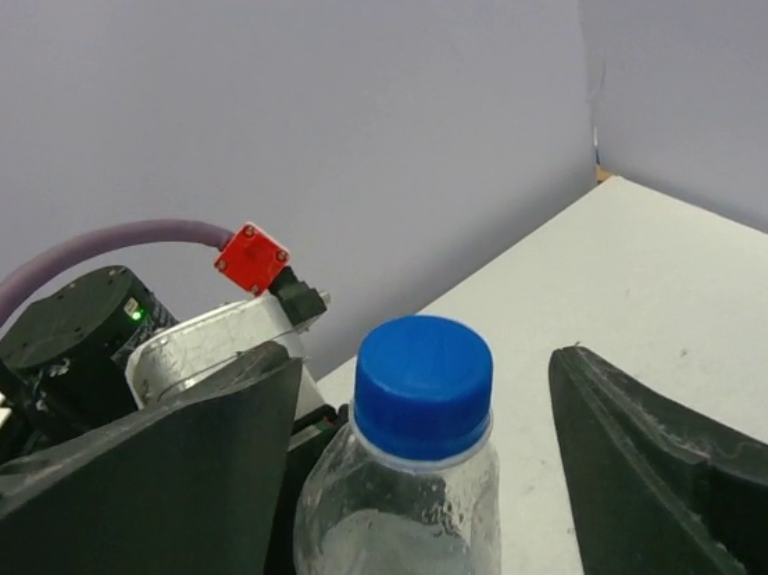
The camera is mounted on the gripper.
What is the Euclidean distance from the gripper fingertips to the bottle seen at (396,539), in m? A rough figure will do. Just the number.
0.04
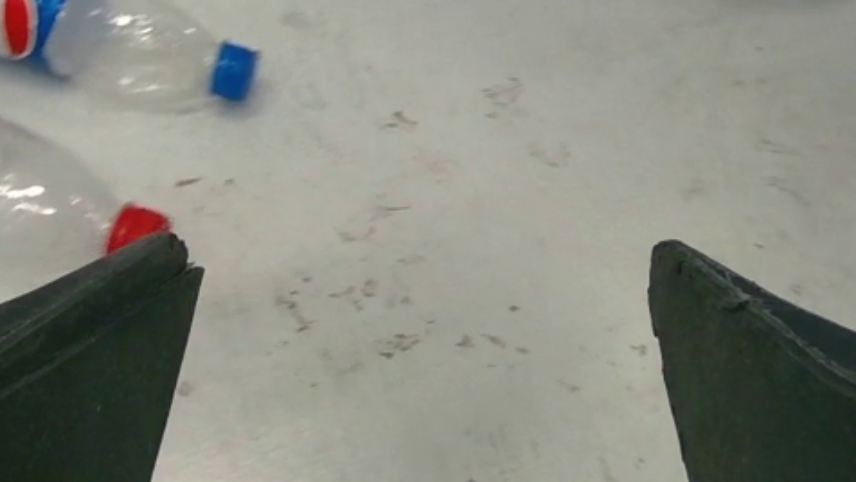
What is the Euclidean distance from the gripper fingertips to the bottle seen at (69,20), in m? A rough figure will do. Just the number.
0.32
